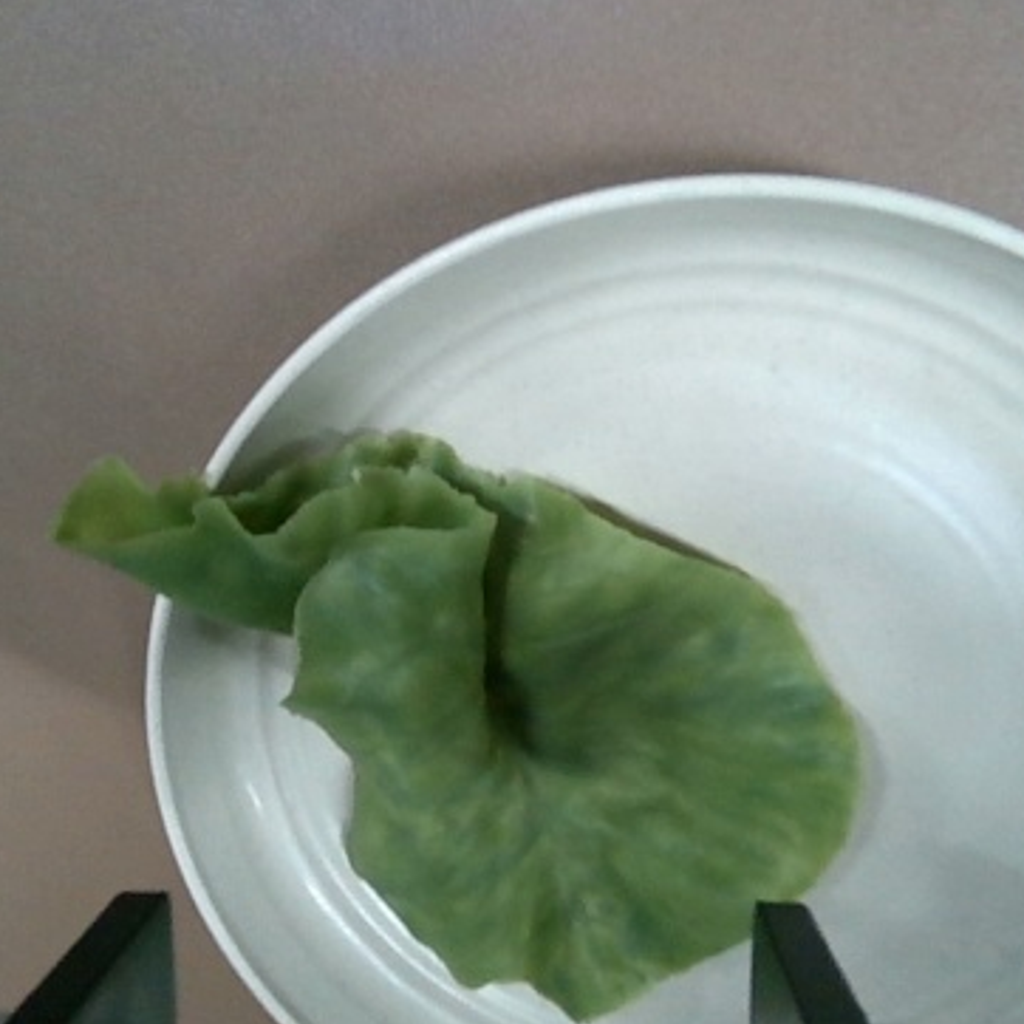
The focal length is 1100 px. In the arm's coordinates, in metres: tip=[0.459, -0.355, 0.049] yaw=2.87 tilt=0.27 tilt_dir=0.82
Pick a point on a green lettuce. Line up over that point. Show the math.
Green lettuce: at (595, 734)
Where the gripper would land: (501, 823)
Offset right in the image ≈ 0.016 m
Offset up in the image ≈ 0.016 m
Image right, in the arm's axes = (cos(yaw), sin(yaw)) = (cos(2.87), sin(2.87)) = (-0.963, 0.268)
Image up, in the arm's axes = (-sin(yaw), cos(yaw)) = (-0.268, -0.963)
Move = offset right × image right + offset up × image up = 0.016 × (-0.963, 0.268) + 0.016 × (-0.268, -0.963) = (-0.020, -0.011) m
New position = tip + move = (0.459, -0.355) + (-0.020, -0.011) = (0.439, -0.366) m
Distance to move = √((-0.020)² + (-0.011)²) = 0.023 m
Already lined up (within 0.02 m)? 0.023 ≥ 0.02, so no
